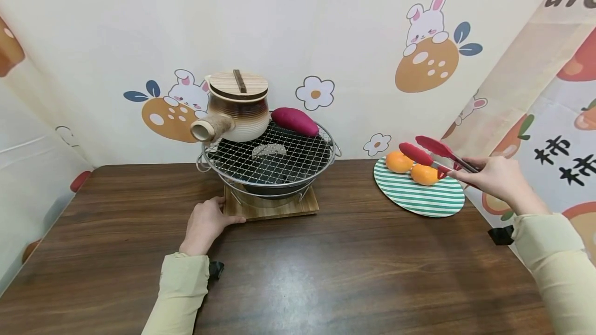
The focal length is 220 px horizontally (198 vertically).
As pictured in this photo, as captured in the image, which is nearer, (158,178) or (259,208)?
(259,208)

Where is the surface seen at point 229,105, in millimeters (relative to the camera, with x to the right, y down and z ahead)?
(-120, -122, 377)

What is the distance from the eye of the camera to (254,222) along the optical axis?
0.487 m

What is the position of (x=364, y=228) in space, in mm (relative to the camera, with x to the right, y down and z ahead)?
(155, 157, 507)

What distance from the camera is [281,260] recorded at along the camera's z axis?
1.432ft

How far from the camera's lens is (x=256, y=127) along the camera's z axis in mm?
414

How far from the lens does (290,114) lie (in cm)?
44.6

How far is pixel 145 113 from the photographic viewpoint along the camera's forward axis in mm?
463

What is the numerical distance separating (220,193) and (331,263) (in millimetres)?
313

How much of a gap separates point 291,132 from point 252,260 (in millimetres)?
303

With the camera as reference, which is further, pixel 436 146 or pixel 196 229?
pixel 436 146

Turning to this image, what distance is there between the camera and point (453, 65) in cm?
47.3

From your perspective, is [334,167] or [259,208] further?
[334,167]

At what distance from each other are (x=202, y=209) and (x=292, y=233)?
0.644 feet

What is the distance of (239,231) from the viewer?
0.468 metres

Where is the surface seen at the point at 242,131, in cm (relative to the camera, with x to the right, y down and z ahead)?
(-10.3, -7.4, 39.9)

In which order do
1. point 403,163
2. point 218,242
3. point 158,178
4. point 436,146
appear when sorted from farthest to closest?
point 403,163 → point 158,178 → point 436,146 → point 218,242

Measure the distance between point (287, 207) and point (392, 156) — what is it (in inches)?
13.93

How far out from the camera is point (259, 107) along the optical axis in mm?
400

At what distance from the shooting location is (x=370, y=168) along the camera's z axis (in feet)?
2.194

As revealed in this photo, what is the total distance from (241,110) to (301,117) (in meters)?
0.122

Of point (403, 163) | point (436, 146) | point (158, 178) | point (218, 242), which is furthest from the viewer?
point (403, 163)

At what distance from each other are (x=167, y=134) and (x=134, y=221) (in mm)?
222
